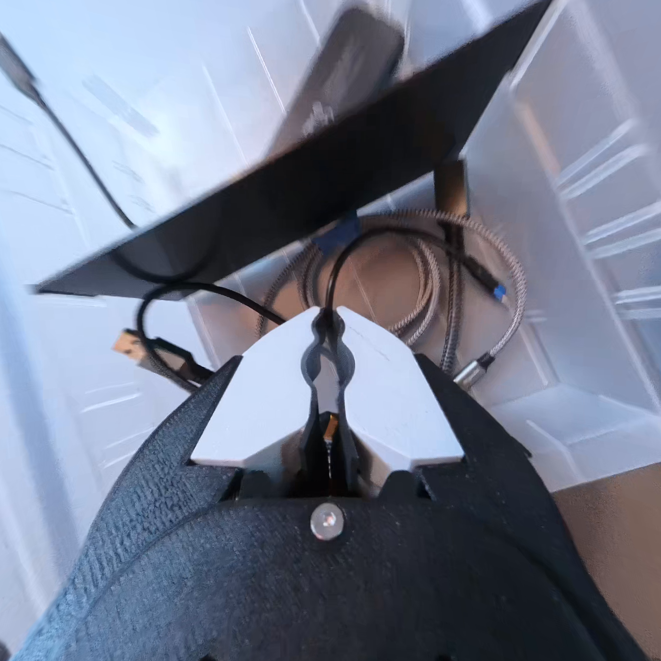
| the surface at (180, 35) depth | 6.2 in |
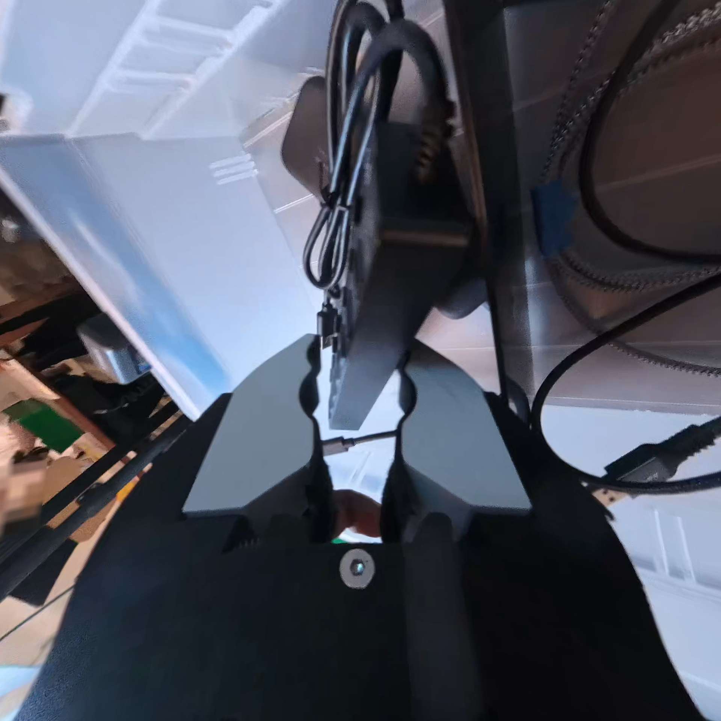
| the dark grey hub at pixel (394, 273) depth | 2.9 in |
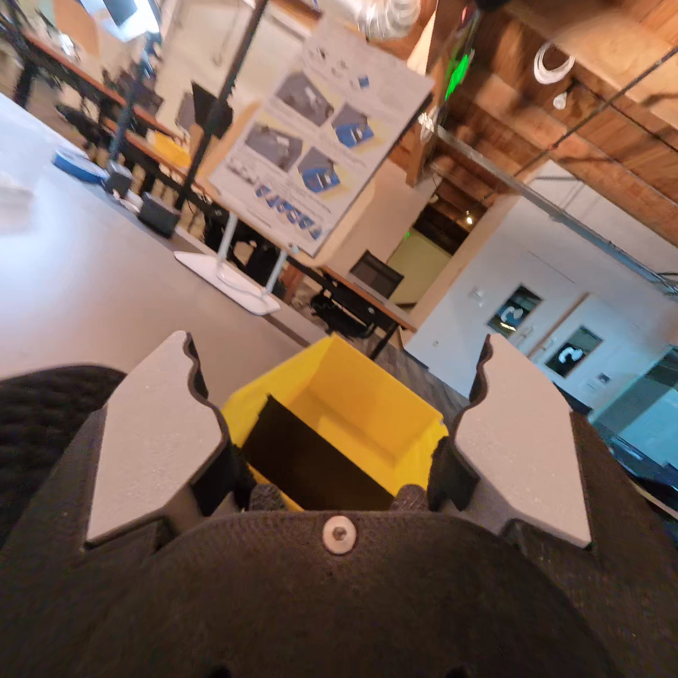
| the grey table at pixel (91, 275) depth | 15.1 in |
